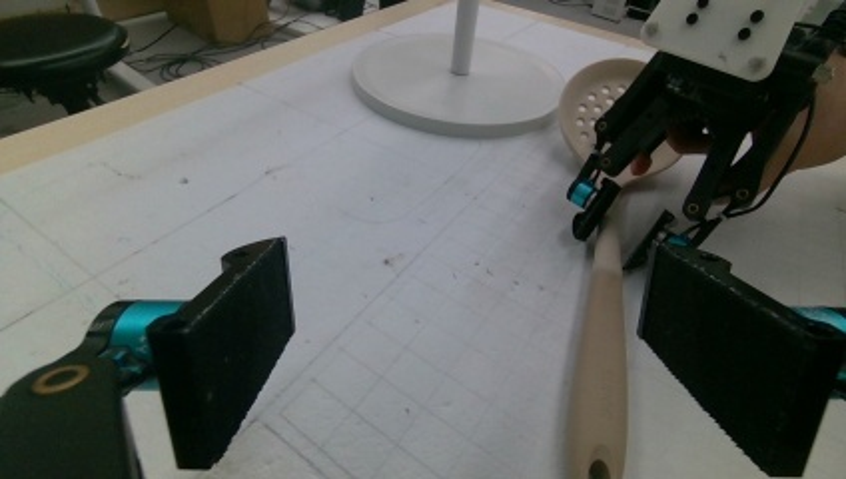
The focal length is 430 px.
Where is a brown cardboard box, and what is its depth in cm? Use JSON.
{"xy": [224, 20], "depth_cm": 192.9}
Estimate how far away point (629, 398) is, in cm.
20.2
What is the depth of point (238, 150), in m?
0.323
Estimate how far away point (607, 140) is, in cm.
27.3
